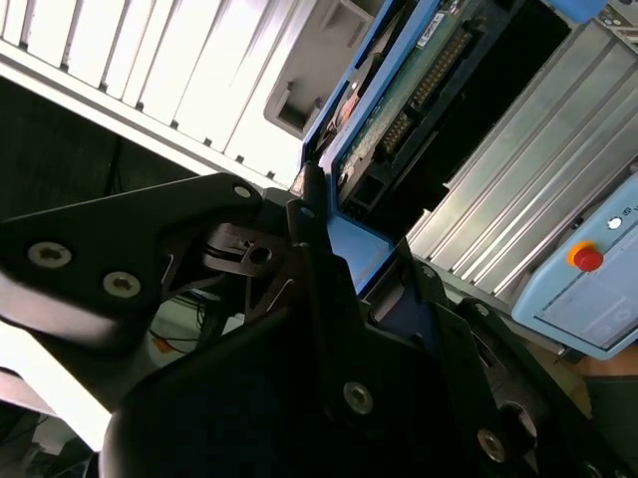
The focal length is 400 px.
**Question:** Does the camera see pixel <477, 233> at a greater distance than pixel <303, 269>?
**Answer:** yes

**Question:** the depth at pixel <561, 204>?
**Answer:** I'd estimate 49.0 cm.

**Question:** Ranking pixel <287, 62> and pixel <278, 311> by distance from the camera, which comes out farther?
**Answer:** Pixel <287, 62> is the farther one.

**Question:** Measure how far pixel <278, 311> and pixel <477, 233> are from each other.
**Answer:** The distance is about 47.5 cm.

**Question:** Would you say pixel <324, 49> sits under 80 cm away from the camera?
**Answer:** yes

**Question:** Depth to pixel <311, 201>, please.
**Answer:** Around 13.2 cm.

